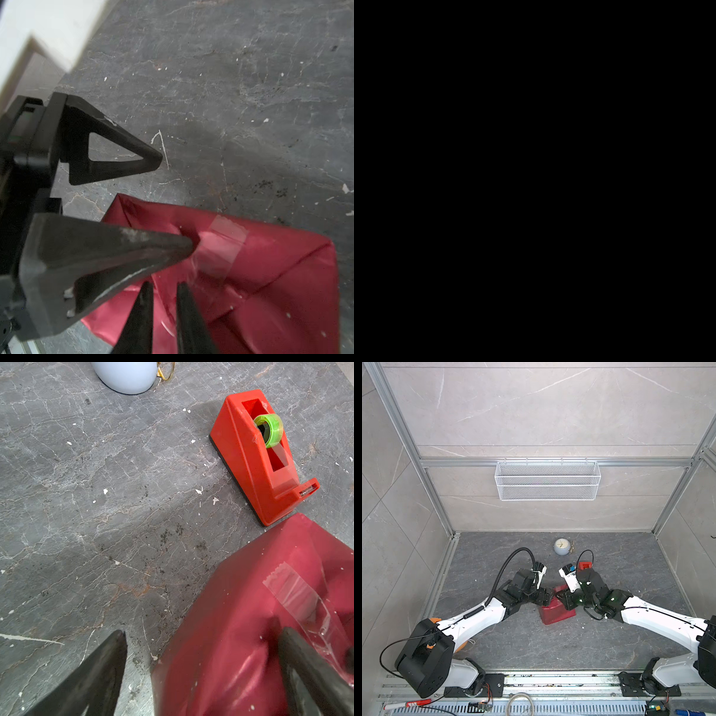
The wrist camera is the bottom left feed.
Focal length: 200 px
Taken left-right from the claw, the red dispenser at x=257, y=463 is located 2.7 inches to the right.
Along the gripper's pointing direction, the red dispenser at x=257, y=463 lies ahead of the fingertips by 7.3 inches.
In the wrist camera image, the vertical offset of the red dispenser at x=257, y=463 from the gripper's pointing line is 1.9 inches up.
